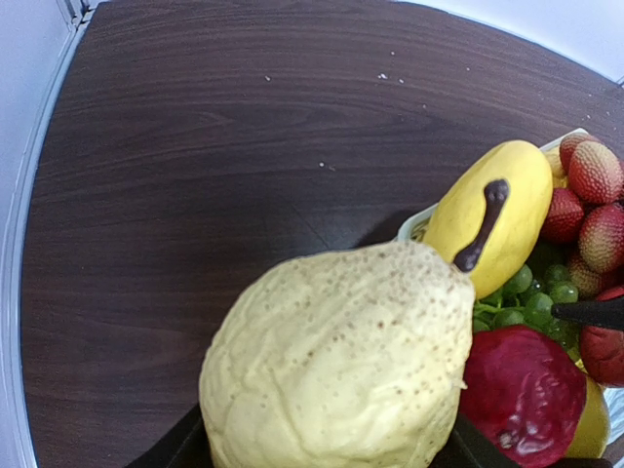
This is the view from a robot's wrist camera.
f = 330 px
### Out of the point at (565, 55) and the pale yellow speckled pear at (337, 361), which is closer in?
pale yellow speckled pear at (337, 361)

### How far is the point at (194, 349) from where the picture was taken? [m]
0.219

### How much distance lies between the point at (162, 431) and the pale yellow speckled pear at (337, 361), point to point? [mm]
220

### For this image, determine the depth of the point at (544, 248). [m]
0.181

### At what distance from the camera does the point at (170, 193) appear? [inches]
9.7

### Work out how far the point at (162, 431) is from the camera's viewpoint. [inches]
7.7

